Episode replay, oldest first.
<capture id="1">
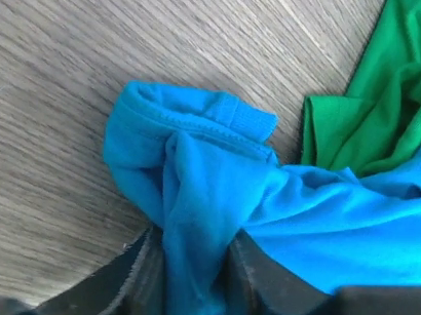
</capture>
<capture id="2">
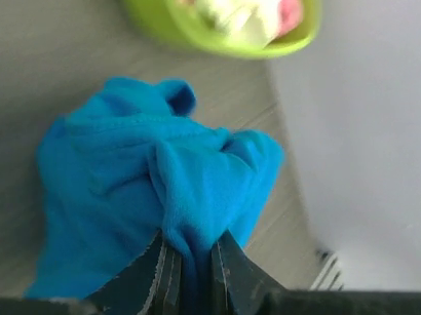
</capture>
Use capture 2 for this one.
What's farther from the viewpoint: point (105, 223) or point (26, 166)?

point (26, 166)

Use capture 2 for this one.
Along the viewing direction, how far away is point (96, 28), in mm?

360

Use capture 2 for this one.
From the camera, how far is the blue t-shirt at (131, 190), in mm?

165

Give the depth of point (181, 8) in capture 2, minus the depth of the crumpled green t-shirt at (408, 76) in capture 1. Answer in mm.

135

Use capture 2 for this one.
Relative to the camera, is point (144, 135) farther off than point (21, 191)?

no

